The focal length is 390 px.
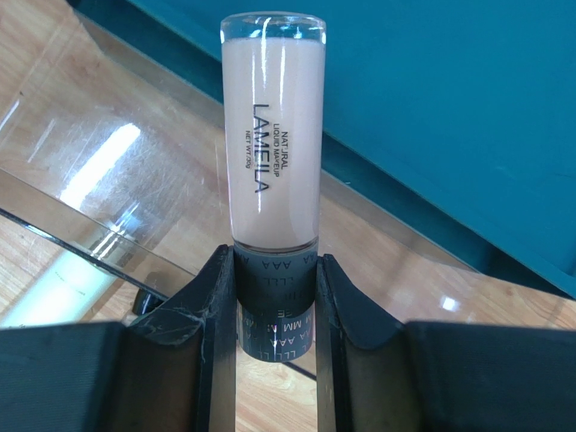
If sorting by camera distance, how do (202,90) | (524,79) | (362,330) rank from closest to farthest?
(362,330)
(524,79)
(202,90)

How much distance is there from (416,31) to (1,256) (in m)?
0.33

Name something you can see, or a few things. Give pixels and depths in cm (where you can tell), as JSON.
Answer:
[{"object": "beige tube", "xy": [273, 135], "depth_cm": 10.9}, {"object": "clear drawer", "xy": [74, 153]}]

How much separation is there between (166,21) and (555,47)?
0.20 m

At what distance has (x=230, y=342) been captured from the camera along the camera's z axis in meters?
0.11

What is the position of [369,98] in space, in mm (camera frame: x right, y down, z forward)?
(40, -57, 189)

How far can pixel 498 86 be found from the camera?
0.665 ft

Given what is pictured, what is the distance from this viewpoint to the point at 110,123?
307mm

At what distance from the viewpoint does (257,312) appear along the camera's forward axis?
0.421 ft

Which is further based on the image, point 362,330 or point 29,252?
point 29,252

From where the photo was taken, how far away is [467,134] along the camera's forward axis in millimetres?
199

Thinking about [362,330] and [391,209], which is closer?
[362,330]

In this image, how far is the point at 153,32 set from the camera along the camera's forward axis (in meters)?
0.23

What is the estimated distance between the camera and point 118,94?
307mm

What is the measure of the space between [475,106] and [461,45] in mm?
32

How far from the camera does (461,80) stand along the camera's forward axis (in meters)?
0.20

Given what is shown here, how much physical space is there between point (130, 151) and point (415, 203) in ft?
0.74

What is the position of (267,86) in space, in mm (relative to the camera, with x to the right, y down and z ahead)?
(-5, -35, 105)
